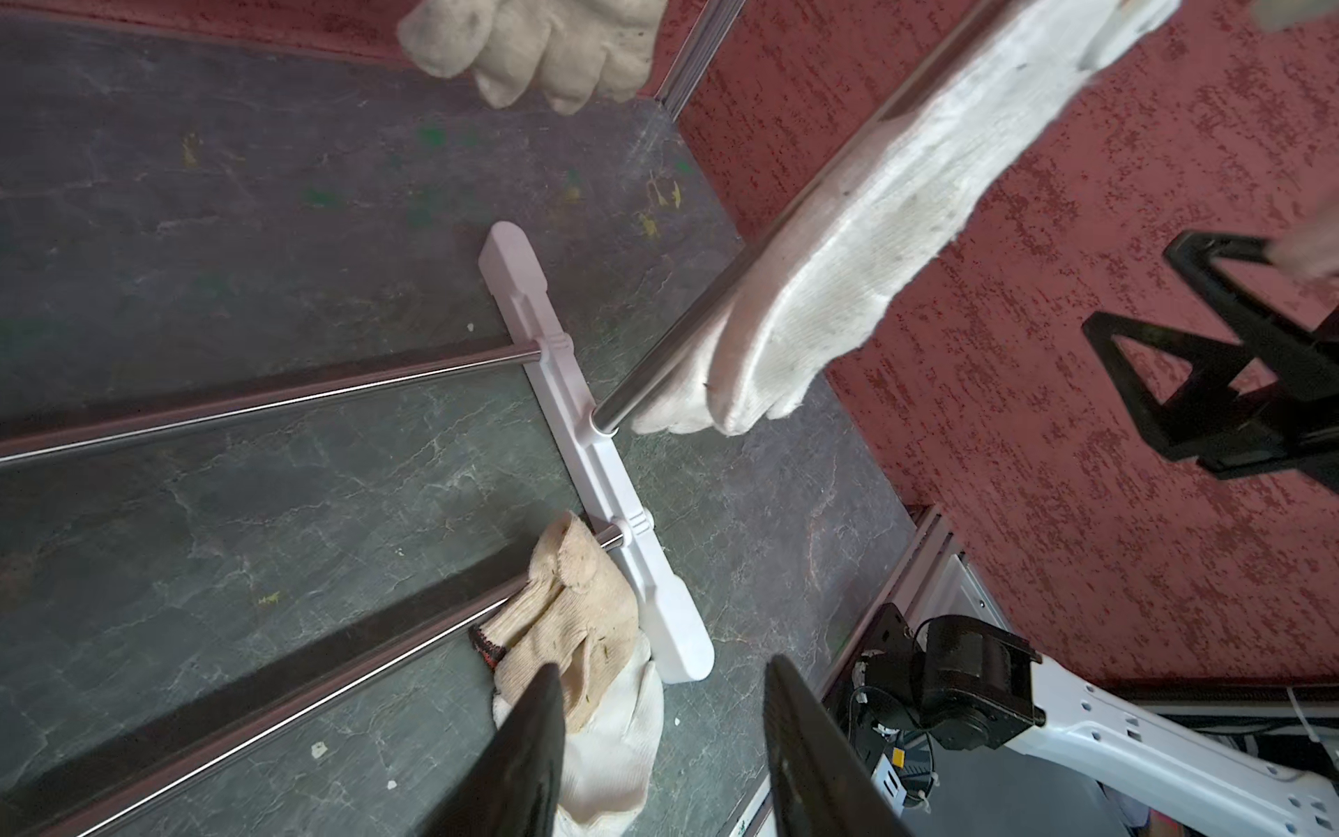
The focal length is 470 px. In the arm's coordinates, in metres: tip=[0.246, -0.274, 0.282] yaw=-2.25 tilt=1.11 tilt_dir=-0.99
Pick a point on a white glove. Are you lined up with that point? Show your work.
White glove: at (611, 751)
Going straight down, the gripper lands at: (437, 712)
Error right in the image ≈ 0.119 m
Error up in the image ≈ -0.022 m
Image right, in the arm's axes = (cos(yaw), sin(yaw)) = (cos(-2.25), sin(-2.25)) = (-0.628, -0.778)
Image up, in the arm's axes = (-sin(yaw), cos(yaw)) = (0.778, -0.628)
Move = error right × image right + error up × image up = 0.119 × (-0.628, -0.778) + (-0.022) × (0.778, -0.628) = (-0.092, -0.079) m
New position = tip + move = (0.246, -0.274) + (-0.092, -0.079) = (0.154, -0.353) m
Distance to move = √((-0.092)² + (-0.079)²) = 0.121 m
Lined up (within 0.02 m)? 0.121 ≥ 0.02, so no
